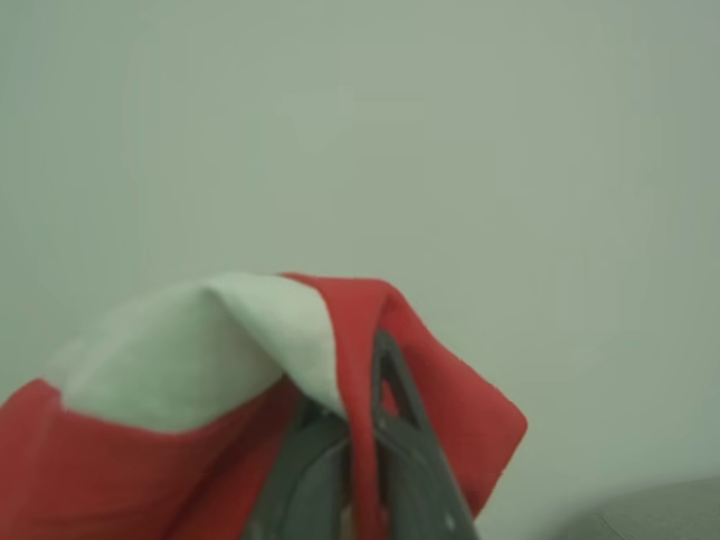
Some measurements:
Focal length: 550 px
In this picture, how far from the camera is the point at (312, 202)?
0.496 m from the camera.
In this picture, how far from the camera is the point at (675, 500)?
0.739 m from the camera.
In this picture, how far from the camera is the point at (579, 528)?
0.673 m from the camera.
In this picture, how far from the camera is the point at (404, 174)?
0.522 m from the camera.
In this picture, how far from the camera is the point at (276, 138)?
0.477 m from the camera.
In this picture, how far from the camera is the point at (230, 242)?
0.475 m from the camera.
